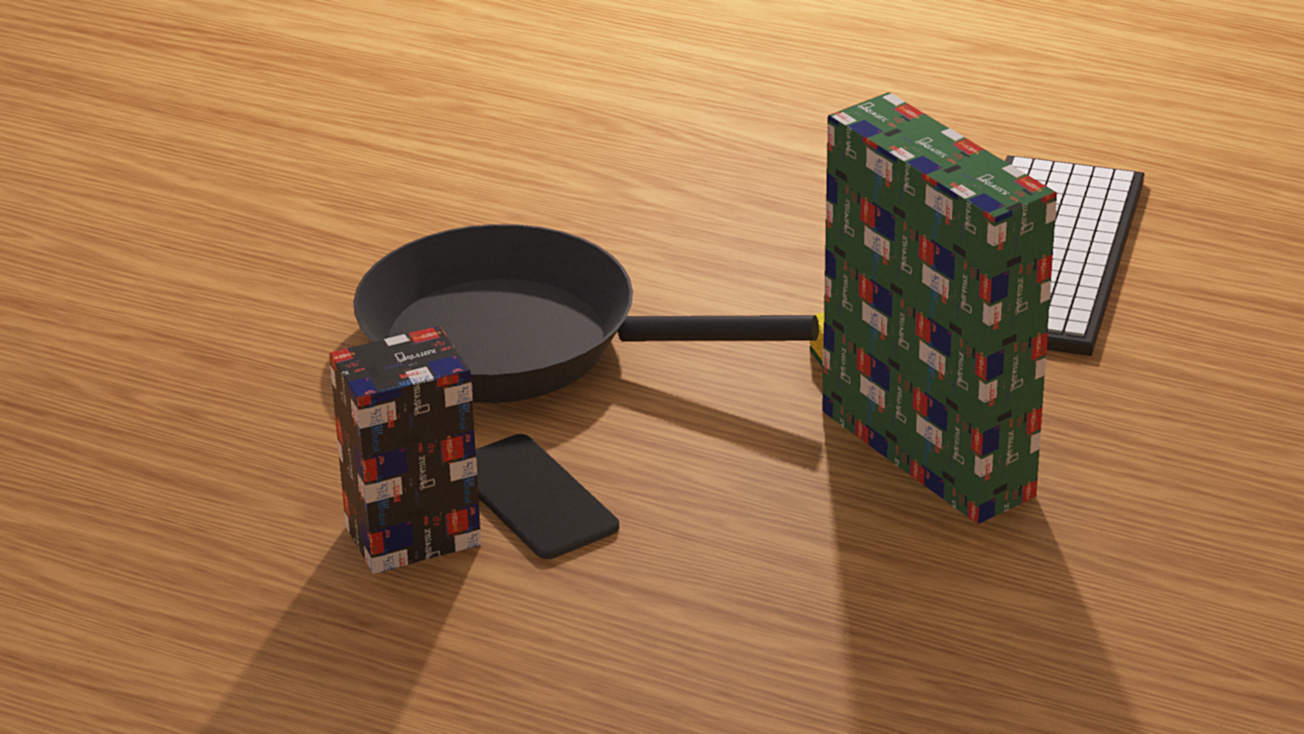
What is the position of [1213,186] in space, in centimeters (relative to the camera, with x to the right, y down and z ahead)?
(52.3, -16.8, 274.3)

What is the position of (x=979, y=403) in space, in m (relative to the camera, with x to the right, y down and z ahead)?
(0.251, 0.028, 2.257)

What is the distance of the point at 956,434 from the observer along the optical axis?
2.298m

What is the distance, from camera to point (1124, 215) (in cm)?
267.5

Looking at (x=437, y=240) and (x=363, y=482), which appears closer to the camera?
(x=363, y=482)

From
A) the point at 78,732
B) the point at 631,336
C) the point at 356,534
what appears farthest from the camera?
the point at 631,336

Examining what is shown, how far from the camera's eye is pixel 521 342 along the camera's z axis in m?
2.537

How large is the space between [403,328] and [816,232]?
39.8cm

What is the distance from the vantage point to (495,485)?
7.735ft

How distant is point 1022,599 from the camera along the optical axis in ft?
7.345

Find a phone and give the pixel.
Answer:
(539, 497)

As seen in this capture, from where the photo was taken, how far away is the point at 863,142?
226.4cm

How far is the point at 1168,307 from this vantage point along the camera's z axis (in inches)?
101.27

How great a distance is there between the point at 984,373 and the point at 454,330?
532 millimetres

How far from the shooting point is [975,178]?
2.207 m

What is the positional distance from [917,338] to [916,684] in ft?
0.950

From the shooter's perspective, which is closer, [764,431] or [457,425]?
[457,425]

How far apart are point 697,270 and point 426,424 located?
48.2 cm
